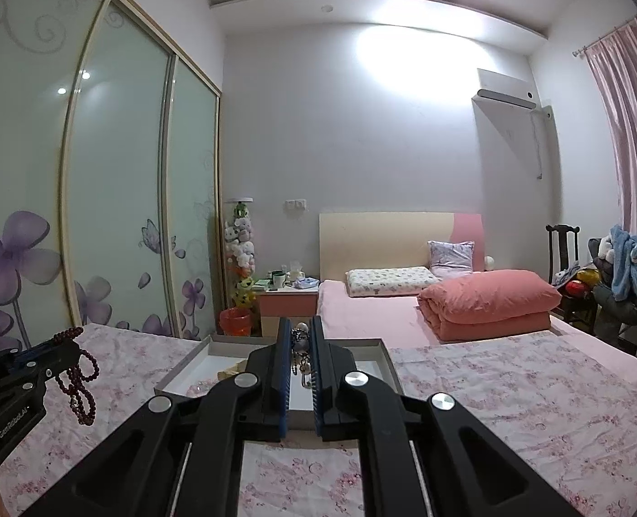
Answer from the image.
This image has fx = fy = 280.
The actual distance between the spot at (115, 377) and the spot at (270, 305) is close to 1.8 m.
Of the spot at (187, 385) and the spot at (392, 191), the lower depth value goes to the spot at (187, 385).
Relative to the camera, the spot at (270, 305) sits at a depth of 2.1 m.
The distance from the camera to the spot at (407, 172) is 2.3 m.
